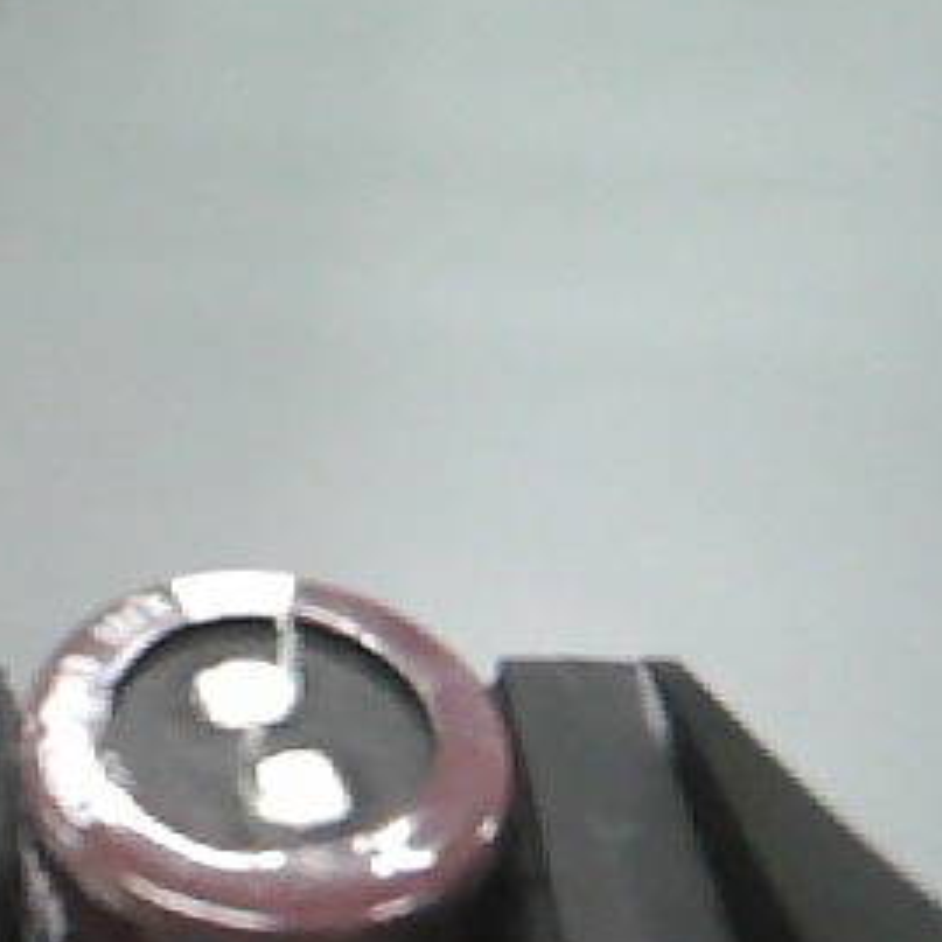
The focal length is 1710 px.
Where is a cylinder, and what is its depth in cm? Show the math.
Pixel: (267, 775)
Edges: (24, 891), (476, 895)
Span in the image = sqrt((476 - 24)**2 + (895 - 891)**2) = 452 px
Physical span ~ 3.0 cm
Depth = focal length * physical span / span in the image = 1710 * 3.0 / 452 = 11.3 cm
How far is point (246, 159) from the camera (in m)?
1.959
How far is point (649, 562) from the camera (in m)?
1.476
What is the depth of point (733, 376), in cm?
164.4
